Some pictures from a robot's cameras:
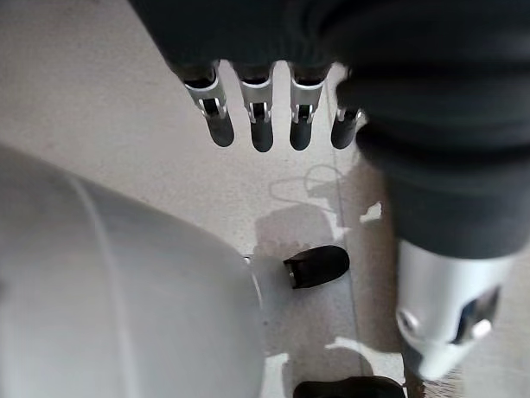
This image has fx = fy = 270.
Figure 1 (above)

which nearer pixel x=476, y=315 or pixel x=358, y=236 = Pixel x=476, y=315.
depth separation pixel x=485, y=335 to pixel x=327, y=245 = 12.3 inches.
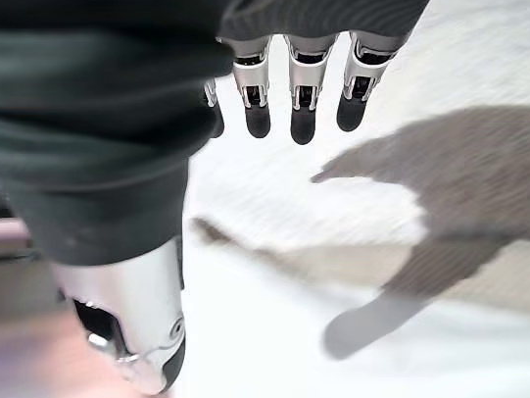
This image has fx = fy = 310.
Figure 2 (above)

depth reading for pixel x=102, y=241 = 2.6 inches.
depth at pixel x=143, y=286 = 3.0 inches.
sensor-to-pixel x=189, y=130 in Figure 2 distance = 2.6 inches.
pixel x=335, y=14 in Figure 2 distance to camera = 3.2 inches.
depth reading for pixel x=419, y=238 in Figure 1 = 3.2 inches.
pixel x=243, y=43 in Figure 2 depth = 5.3 inches.
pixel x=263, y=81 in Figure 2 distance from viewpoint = 6.2 inches.
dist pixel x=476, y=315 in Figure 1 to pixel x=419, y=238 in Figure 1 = 1.3 inches.
